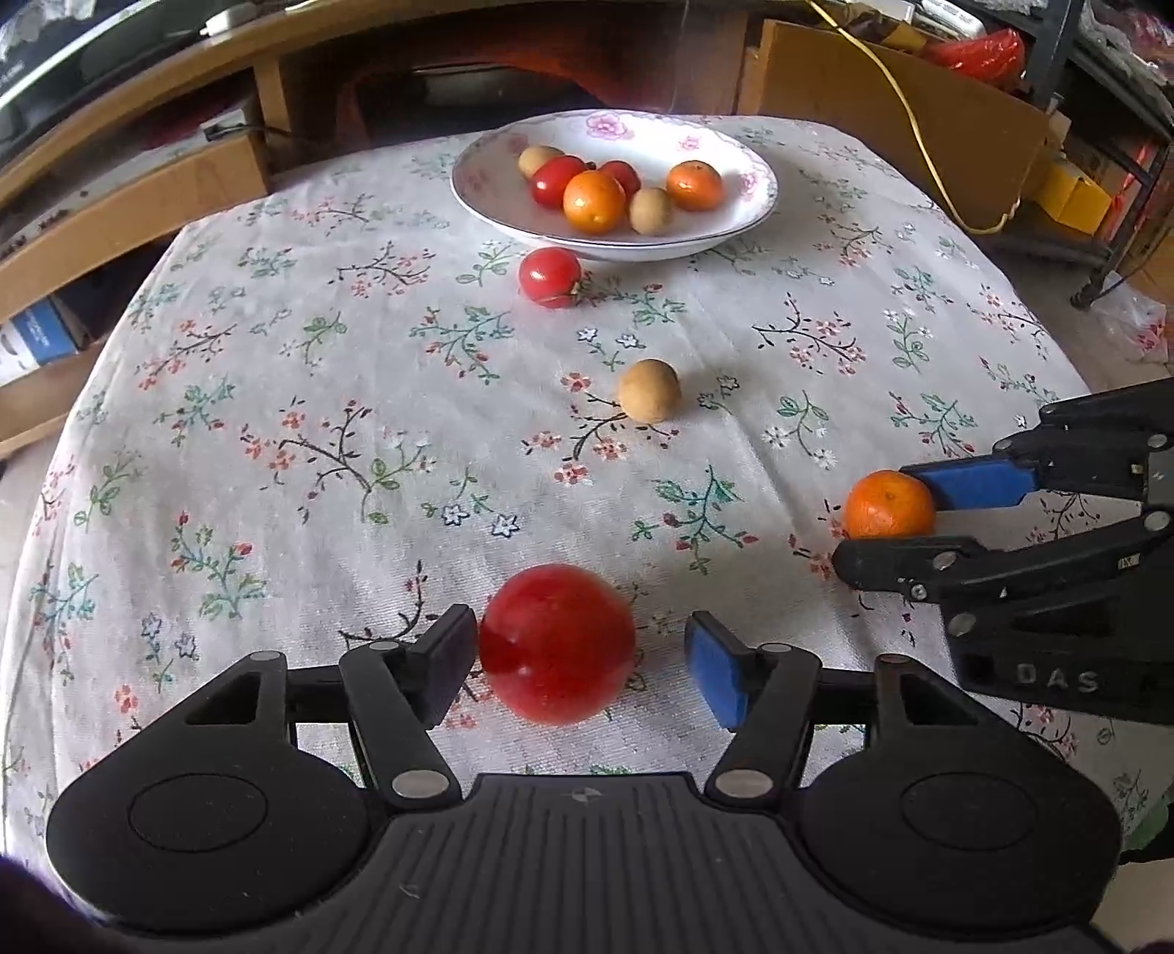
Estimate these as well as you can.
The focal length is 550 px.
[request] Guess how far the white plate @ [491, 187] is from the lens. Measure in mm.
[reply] The white plate @ [491, 187] sits about 277 millimetres away.
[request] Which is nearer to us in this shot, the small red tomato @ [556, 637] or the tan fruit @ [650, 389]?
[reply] The small red tomato is closer to the camera.
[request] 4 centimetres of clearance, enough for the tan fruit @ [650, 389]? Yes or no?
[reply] Yes
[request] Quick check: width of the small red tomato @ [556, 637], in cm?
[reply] 3.7 centimetres
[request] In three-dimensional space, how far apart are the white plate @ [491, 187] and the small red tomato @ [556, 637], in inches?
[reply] About 10.5 inches.
